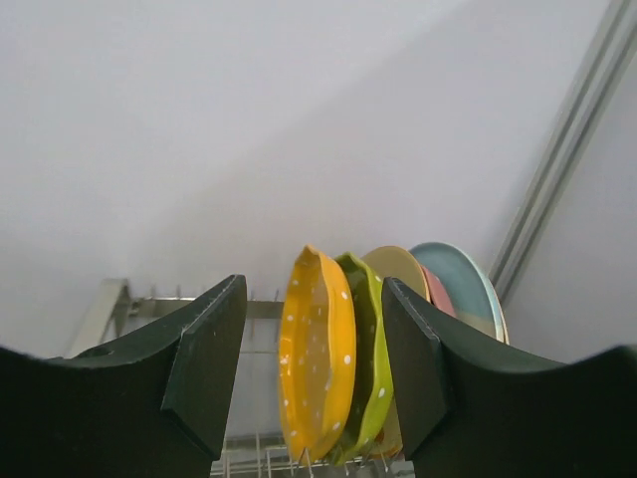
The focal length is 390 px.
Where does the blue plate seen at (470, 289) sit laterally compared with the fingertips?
right 13.7cm
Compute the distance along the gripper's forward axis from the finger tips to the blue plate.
10.7cm
